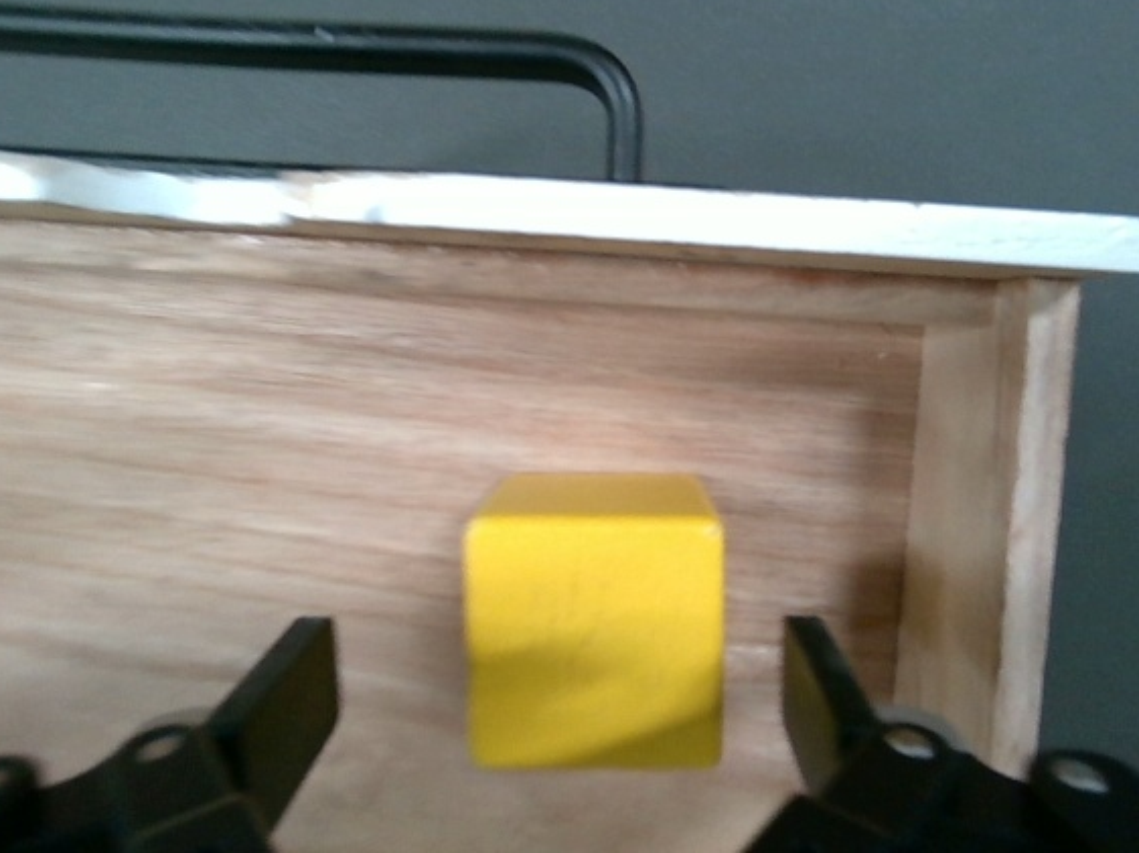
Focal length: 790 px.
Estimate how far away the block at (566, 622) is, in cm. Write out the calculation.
Real size ≈ 4.8 cm
Endpoints: (465, 622), (724, 622)
Size in the image = 724 - 465 = 259 px
Depth = focal length × real size / size in the image = 790 × 4.8 / 259 = 14.6 cm
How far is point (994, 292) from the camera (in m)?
0.156
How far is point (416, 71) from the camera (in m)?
0.162
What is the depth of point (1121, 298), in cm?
29.8
